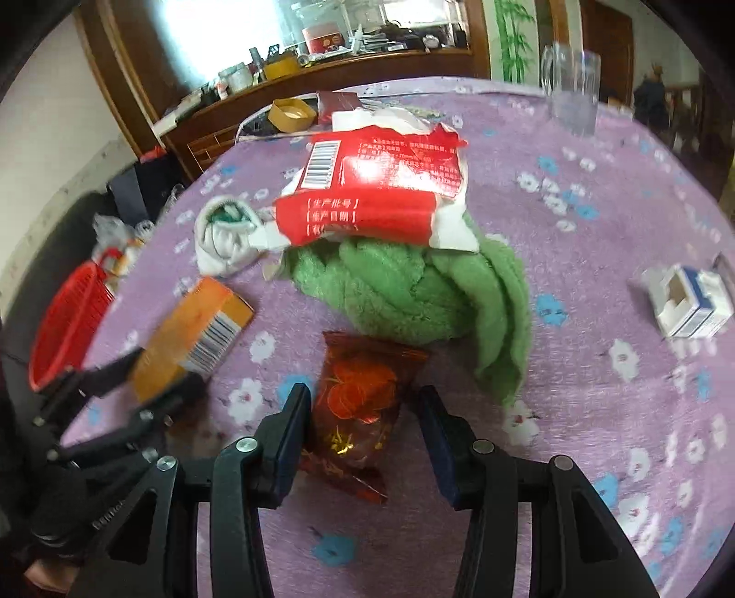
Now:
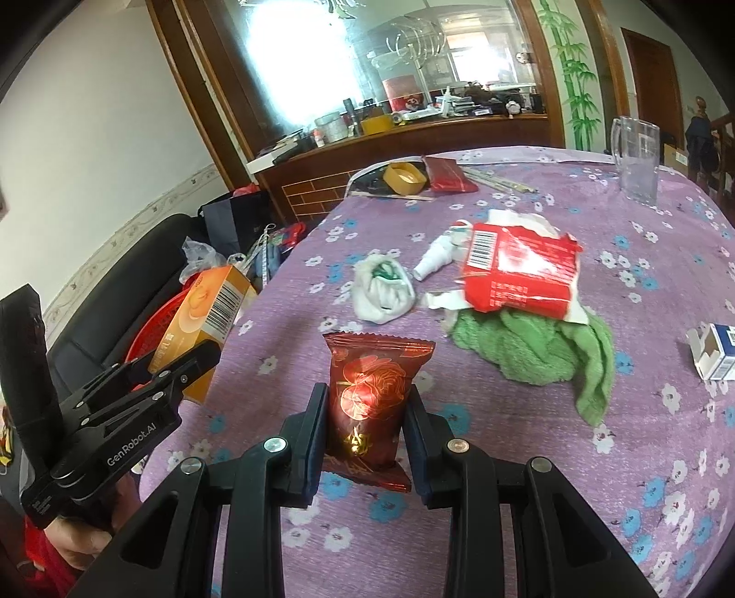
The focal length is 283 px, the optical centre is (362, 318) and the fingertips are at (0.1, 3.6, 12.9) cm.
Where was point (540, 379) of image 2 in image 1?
[411, 338]
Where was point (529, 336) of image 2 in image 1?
[375, 275]
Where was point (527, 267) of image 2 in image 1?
[378, 177]
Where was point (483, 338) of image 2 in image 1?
[327, 282]
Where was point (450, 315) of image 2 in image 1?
[279, 256]
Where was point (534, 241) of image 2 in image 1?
[393, 143]
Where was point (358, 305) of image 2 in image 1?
[198, 258]
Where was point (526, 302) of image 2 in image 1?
[358, 222]
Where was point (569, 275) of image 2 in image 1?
[452, 185]
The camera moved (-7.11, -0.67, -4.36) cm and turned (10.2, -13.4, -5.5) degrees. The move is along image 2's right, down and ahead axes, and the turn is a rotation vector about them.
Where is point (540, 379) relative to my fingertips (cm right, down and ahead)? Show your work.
Match in image 1: (411, 338)
Lens distortion: too large to triangulate
Depth ≈ 15.4 cm
Right of the camera ≈ 11.6 cm
Down from the camera ≈ 4.0 cm
Offset = (right, down, depth) - fingertips = (11.6, 4.0, 15.4) - (0.1, 3.6, 12.9) = (11.5, 0.4, 2.5) cm
Between the fingers? no
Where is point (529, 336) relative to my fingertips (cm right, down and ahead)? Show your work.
Match in image 1: (375, 275)
Lens distortion: too large to triangulate
Depth ≈ 15.3 cm
Right of the camera ≈ 10.4 cm
Down from the camera ≈ 1.1 cm
Offset = (right, down, depth) - fingertips = (10.4, 1.1, 15.3) - (0.1, 3.6, 12.9) = (10.3, -2.5, 2.4) cm
Between the fingers? no
